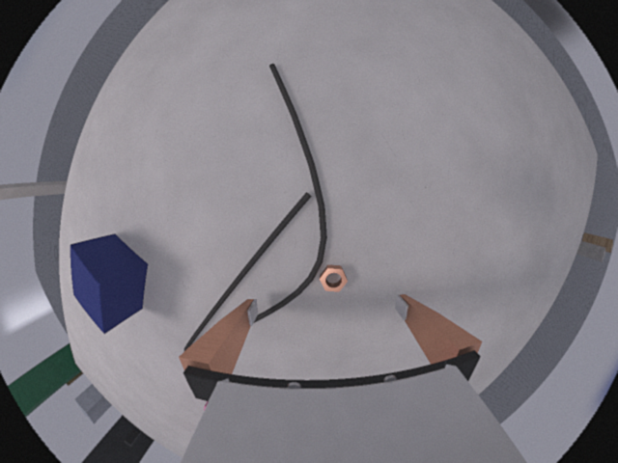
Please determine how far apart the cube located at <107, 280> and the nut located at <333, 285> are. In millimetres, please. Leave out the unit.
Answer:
174
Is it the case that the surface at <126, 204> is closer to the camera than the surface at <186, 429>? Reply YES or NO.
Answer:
YES
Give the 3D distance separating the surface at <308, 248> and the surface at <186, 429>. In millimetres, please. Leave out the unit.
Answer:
418
